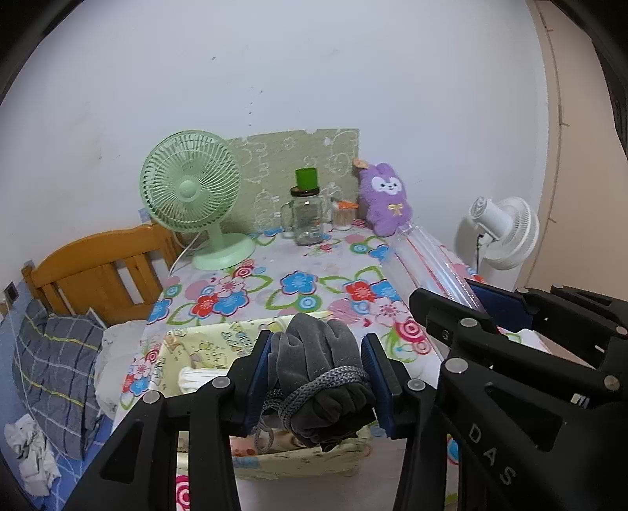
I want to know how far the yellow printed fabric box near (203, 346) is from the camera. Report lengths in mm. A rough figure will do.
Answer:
Looks like 254mm.
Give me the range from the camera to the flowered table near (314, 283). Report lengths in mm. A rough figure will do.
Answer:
Roughly 470mm from the viewpoint.
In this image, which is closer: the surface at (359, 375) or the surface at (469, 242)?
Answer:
I'd say the surface at (359, 375).
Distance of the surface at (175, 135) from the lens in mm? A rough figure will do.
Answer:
The surface at (175, 135) sits about 336mm away.
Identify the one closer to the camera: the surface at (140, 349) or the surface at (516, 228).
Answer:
The surface at (140, 349) sits closer.
